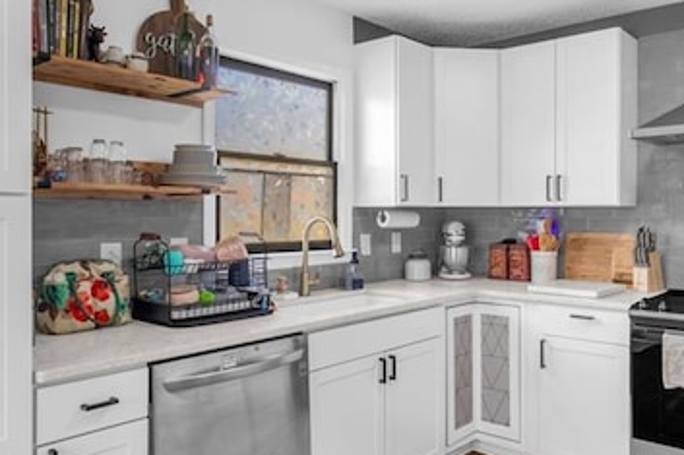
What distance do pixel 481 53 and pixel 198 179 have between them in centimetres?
195

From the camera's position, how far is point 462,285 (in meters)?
3.59

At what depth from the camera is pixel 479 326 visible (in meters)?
3.37

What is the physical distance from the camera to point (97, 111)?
103 inches

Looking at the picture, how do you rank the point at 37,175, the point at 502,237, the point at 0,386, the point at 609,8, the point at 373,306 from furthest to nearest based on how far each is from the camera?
the point at 502,237
the point at 609,8
the point at 373,306
the point at 37,175
the point at 0,386

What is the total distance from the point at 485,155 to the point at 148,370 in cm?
238

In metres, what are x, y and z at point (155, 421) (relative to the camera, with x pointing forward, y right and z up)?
(2.03, -0.56, -0.60)

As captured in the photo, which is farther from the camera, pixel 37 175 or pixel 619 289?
pixel 619 289

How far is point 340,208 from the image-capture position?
3.60 metres

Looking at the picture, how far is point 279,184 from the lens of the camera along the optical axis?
3.35 m

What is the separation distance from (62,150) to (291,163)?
1.21 m

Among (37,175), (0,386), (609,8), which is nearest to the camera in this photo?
(0,386)

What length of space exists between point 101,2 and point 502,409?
264 centimetres

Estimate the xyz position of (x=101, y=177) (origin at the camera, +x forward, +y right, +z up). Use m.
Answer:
(2.43, -0.85, 0.18)

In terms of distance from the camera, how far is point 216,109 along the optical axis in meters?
3.06

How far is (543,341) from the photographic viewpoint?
3.09m

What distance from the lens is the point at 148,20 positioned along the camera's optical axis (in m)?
2.75

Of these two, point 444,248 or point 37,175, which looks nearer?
point 37,175

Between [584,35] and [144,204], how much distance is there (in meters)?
2.38

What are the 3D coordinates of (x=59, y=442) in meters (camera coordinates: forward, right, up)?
(1.85, -0.77, -0.60)

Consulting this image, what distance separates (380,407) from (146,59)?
174 centimetres

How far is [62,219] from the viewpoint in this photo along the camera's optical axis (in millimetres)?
2514

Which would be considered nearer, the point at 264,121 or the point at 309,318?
the point at 309,318
